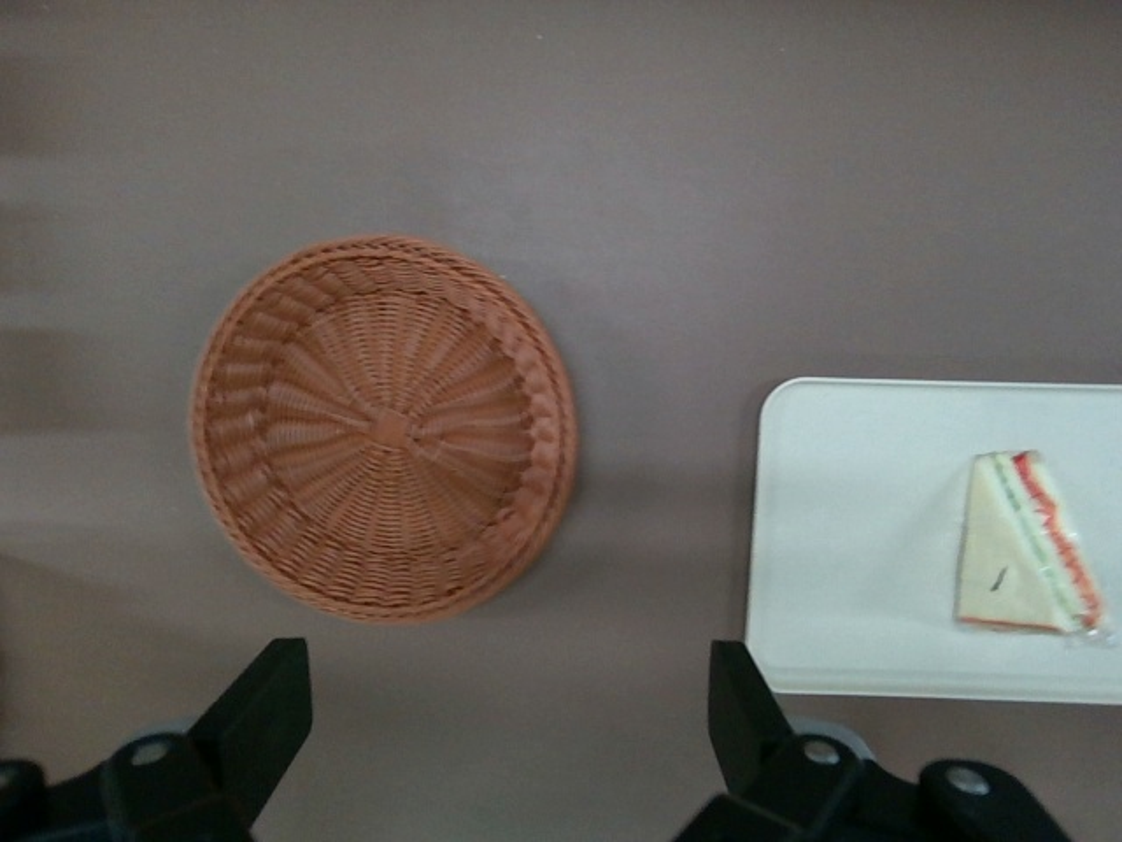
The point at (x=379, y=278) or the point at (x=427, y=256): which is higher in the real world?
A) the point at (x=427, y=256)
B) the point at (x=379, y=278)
A
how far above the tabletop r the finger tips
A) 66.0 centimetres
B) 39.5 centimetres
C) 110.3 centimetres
B
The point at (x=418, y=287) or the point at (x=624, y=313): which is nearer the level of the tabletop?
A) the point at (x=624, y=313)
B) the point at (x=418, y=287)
A
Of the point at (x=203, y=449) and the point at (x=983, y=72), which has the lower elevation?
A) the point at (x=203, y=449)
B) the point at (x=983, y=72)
B
